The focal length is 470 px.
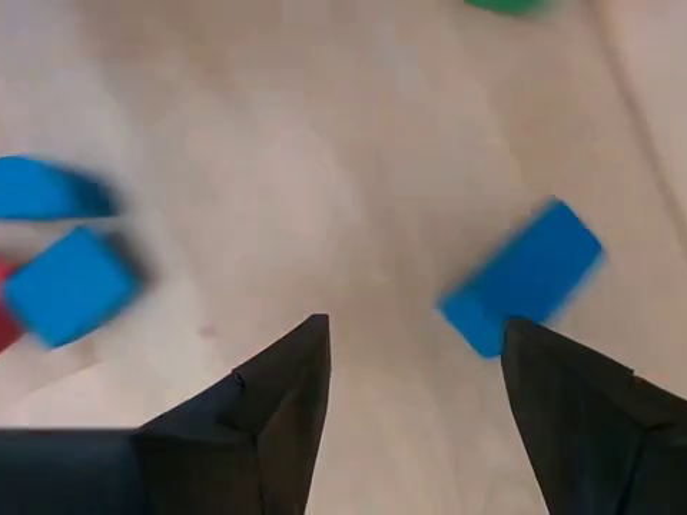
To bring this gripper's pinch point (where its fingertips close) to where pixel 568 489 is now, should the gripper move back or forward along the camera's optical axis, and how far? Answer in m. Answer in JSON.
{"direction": "back", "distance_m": 0.033}

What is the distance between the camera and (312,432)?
0.285ft

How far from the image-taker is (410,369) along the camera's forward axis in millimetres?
183

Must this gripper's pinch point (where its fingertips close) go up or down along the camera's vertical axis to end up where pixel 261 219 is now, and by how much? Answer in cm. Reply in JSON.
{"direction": "up", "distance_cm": 3.5}

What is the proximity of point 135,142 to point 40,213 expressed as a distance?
45mm

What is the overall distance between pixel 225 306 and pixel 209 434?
0.14 metres

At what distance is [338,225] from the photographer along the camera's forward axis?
184 millimetres

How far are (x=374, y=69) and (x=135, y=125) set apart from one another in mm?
98

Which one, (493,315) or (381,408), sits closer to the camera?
(493,315)

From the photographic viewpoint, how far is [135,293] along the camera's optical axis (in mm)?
178

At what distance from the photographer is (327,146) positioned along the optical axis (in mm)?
184

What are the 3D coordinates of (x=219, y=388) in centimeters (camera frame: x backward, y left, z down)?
(-7.0, 1.8, 1.9)

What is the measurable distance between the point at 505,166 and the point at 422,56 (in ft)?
0.18

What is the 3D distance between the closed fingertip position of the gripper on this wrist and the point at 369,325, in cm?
7.6

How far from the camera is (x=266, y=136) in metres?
0.19

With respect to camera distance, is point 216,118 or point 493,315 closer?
point 493,315

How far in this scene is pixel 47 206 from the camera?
0.536 ft

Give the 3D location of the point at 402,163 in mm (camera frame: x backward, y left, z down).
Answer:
(-182, -24, -37)

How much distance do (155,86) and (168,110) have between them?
0.036 feet

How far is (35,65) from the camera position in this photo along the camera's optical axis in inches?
7.61

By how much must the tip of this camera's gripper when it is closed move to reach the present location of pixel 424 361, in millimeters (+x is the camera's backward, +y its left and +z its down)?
(-74, -15, 21)

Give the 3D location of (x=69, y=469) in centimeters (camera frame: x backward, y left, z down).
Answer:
(-3.7, 2.1, 1.6)

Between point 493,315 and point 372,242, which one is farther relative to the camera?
point 372,242

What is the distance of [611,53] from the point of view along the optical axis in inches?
6.86

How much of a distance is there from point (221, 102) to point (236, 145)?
1.8 centimetres
